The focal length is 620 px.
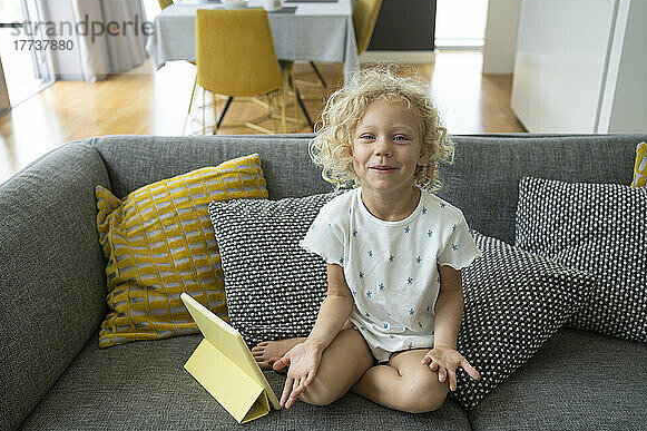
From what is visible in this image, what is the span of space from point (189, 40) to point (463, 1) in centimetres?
371

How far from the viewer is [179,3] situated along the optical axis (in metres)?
3.84

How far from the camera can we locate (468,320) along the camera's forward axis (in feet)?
4.46

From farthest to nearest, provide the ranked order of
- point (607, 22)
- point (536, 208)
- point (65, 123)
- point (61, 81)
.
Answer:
1. point (61, 81)
2. point (65, 123)
3. point (607, 22)
4. point (536, 208)

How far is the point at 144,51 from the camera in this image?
20.1ft

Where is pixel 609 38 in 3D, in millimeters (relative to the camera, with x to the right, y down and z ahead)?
(1247, -772, 2707)

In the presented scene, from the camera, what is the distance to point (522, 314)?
136 centimetres

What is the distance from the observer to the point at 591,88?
9.60 ft

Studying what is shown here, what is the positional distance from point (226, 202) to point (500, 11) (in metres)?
4.62

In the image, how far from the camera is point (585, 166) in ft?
5.43

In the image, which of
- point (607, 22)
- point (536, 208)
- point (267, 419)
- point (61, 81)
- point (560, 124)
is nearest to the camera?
point (267, 419)

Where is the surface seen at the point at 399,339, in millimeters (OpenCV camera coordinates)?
(162, 264, 1328)

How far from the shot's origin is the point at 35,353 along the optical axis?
1.26 metres

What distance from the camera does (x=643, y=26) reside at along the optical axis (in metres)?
2.54

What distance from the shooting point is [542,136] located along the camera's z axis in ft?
5.91

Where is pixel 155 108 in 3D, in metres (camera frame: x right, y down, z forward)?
(-1.26, -0.80, 4.65)

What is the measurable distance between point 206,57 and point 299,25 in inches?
21.4

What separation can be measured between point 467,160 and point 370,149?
0.55 m

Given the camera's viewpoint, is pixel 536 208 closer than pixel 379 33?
Yes

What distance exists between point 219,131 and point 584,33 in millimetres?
2257

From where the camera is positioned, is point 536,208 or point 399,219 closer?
point 399,219

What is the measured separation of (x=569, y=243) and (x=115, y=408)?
1094 millimetres

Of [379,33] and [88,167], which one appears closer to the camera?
[88,167]
